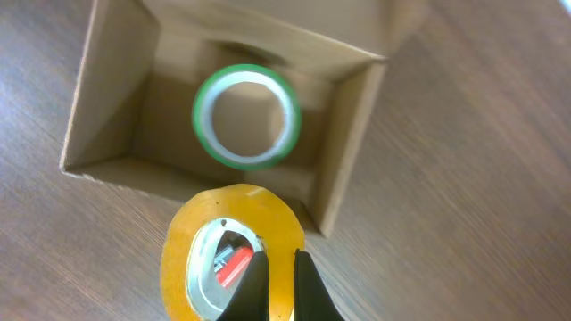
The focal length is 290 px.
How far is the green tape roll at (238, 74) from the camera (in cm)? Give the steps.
True span ~ 9.3 cm
Edges: (193, 117), (301, 117)
Apparent span = 301 - 193 = 108 px
Distance = focal length * true span / apparent span = 290 * 9.3 / 108 = 25.0 cm
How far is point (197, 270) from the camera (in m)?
0.111
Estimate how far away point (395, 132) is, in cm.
31.3
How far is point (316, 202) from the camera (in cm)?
27.2
